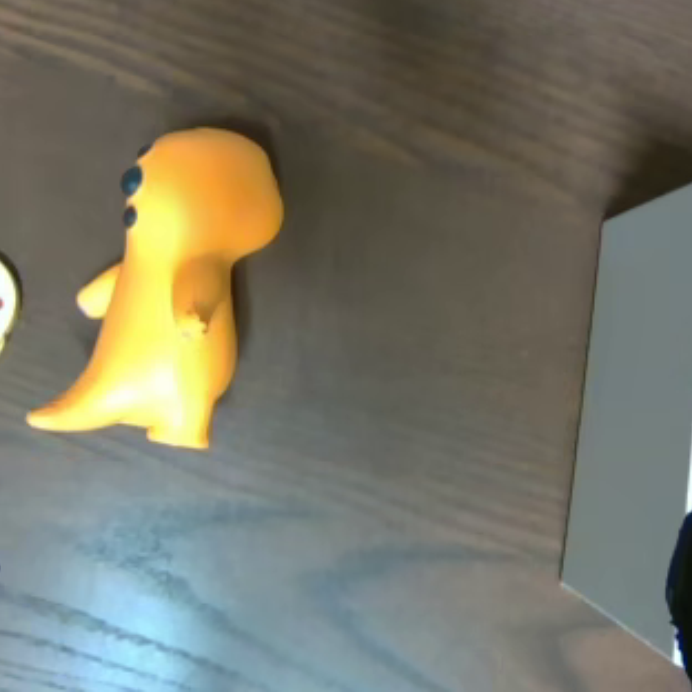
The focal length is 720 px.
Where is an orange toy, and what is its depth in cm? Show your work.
Pixel: (205, 214)
Edges: (121, 422), (228, 130)
Size in pixels = sqrt((228 - 121)**2 + (422 - 130)**2) = 311 px
True size ~ 13.0 cm
Distance from the camera = focal length * true size / size in pixels = 720 * 13.0 / 311 = 30.1 cm
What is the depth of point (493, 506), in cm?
35.6
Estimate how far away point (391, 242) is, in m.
0.365
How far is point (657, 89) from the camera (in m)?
0.388
